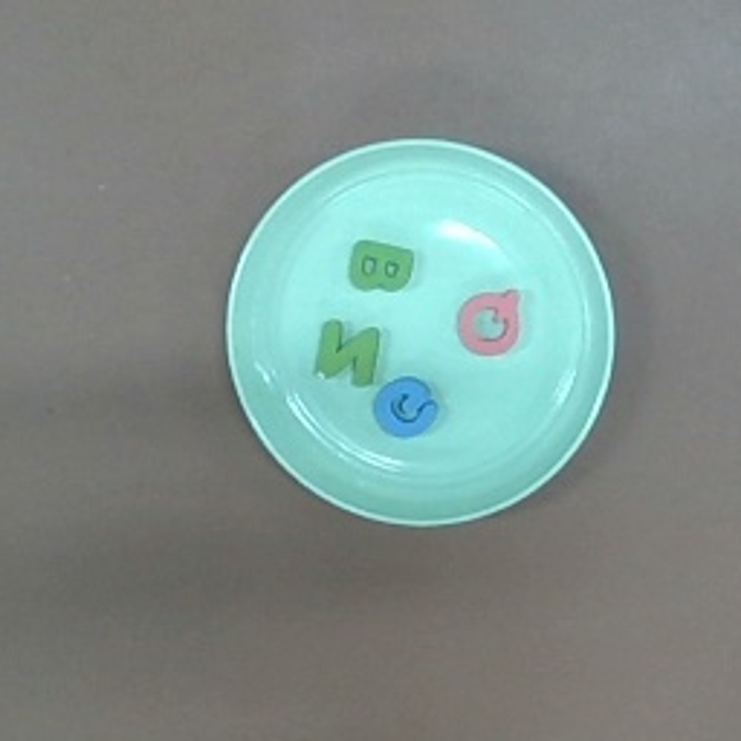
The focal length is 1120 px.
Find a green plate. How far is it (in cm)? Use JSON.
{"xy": [421, 337], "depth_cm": 59.2}
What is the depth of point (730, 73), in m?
0.569
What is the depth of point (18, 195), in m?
0.589
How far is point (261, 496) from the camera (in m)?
0.613
